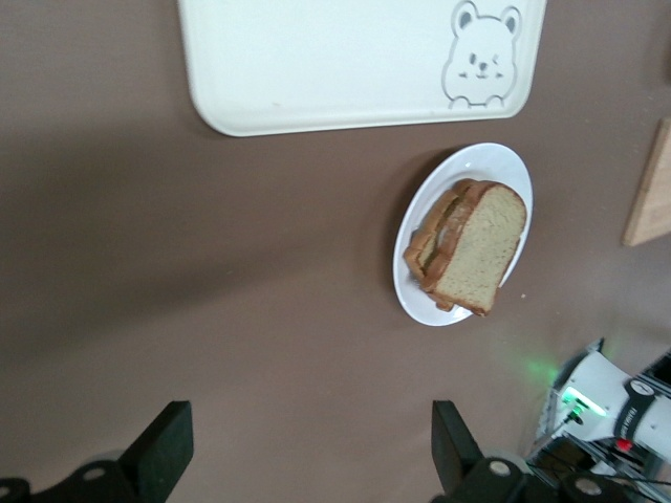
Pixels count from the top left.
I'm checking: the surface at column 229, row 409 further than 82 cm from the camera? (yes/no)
No
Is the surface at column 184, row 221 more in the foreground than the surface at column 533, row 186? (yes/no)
Yes
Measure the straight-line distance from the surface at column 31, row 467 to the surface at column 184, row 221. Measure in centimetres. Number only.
23
